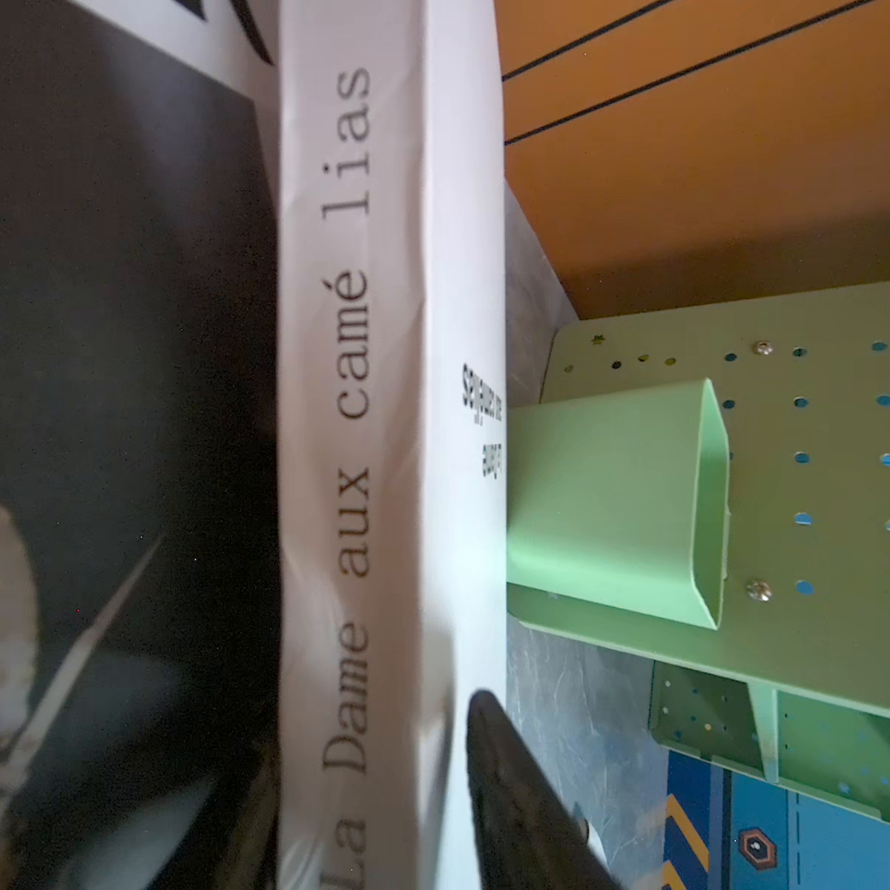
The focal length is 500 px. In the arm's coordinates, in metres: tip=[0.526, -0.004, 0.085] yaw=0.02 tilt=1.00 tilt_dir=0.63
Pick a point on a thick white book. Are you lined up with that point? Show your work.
Thick white book: pixel (389, 72)
Spot straight below the gripper: (287, 688)
Offset right in the picture ≈ -0.021 m (measured in the arm's xy plane; from this camera angle, the point appears right of the landing spot)
Offset up in the picture ≈ 0.098 m
Picture right, in the arm's axes = (cos(yaw), sin(yaw)) = (cos(0.02), sin(0.02)) = (1.000, 0.020)
Picture up, in the arm's axes = (-sin(yaw), cos(yaw)) = (-0.020, 1.000)
Move = offset right × picture right + offset up × picture up = -0.021 × (1.000, 0.020) + 0.098 × (-0.020, 1.000) = (-0.023, 0.098) m
New position = tip + move = (0.526, -0.004) + (-0.023, 0.098) = (0.503, 0.094) m
Distance to move = √((-0.023)² + 0.098²) = 0.101 m
Lined up (within 0.02 m)? 0.101 ≥ 0.02, so no
